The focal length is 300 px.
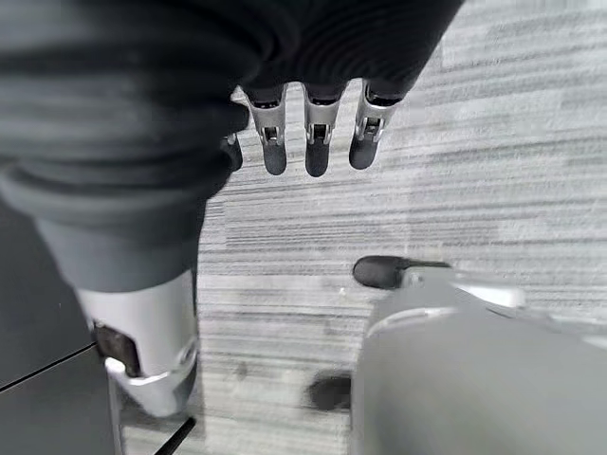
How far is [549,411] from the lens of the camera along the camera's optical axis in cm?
9.0

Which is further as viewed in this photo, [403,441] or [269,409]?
[269,409]

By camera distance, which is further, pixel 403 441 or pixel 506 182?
pixel 506 182

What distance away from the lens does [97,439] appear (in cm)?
46.1

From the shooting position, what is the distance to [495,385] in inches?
4.18

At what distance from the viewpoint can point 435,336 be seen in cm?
14.7

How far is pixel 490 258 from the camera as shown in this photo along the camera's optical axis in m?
0.54

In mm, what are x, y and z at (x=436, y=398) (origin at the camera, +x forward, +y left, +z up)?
(113, -55, -59)

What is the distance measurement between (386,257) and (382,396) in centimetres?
47.7

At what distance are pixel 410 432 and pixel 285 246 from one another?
0.54m

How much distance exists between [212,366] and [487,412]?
0.72 metres

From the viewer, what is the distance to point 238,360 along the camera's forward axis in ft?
2.32

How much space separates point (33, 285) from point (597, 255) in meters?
0.86

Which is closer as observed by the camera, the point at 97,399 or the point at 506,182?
the point at 97,399

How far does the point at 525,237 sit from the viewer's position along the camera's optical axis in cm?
52.7

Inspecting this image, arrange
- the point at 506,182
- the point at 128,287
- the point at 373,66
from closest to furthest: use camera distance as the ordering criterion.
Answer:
the point at 128,287 < the point at 373,66 < the point at 506,182

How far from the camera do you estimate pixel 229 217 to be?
675mm

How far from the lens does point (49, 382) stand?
1.298ft

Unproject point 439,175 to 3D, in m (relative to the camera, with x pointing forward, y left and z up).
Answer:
(0.554, -0.278, 0.123)

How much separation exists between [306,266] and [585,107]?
1.805 feet

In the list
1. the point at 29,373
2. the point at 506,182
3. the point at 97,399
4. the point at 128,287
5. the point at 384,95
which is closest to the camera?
the point at 128,287

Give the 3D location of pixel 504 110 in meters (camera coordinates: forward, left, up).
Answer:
(0.519, -0.372, 0.229)
